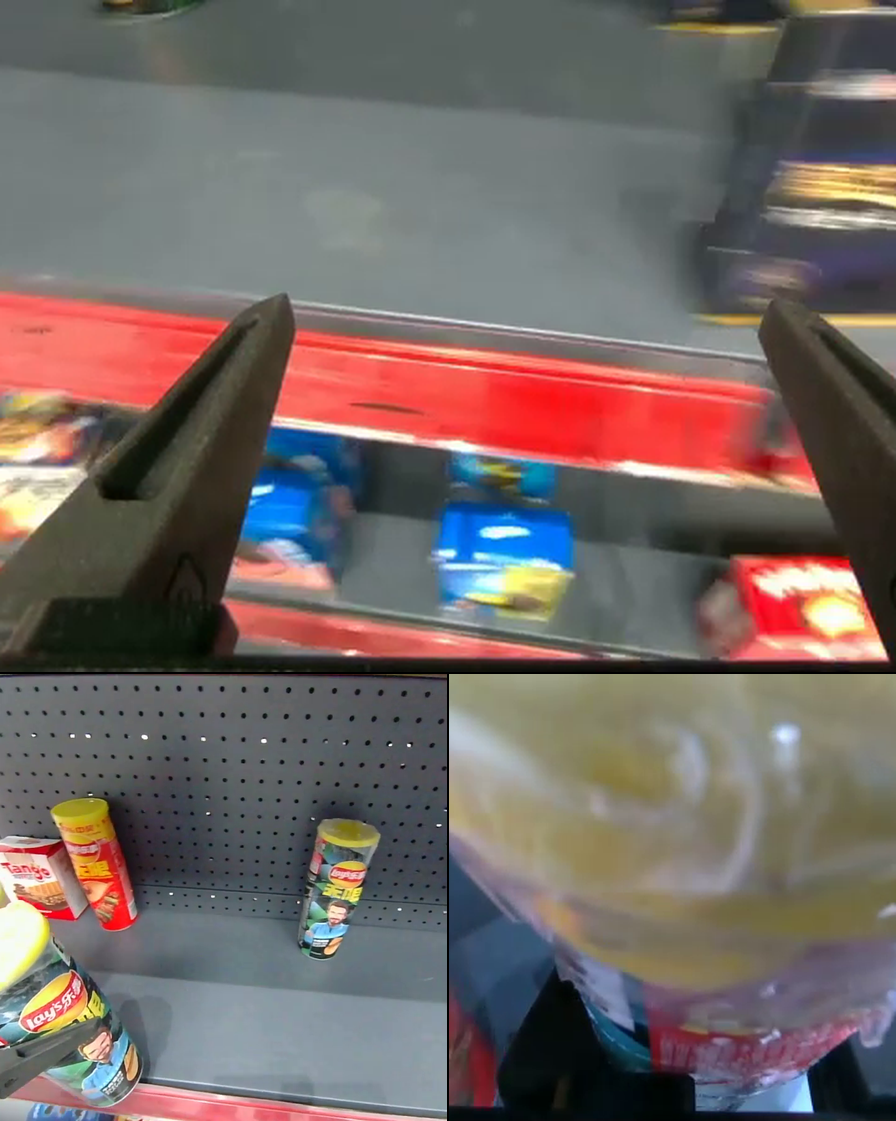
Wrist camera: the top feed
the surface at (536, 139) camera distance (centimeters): 28
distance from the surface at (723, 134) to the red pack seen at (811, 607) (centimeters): 34
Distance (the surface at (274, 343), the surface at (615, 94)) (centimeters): 26
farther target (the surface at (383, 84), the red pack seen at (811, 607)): red pack seen at (811, 607)
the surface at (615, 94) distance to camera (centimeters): 31
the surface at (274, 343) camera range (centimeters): 11
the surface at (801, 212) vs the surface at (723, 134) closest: surface at (801, 212)
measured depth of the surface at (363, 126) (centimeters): 29
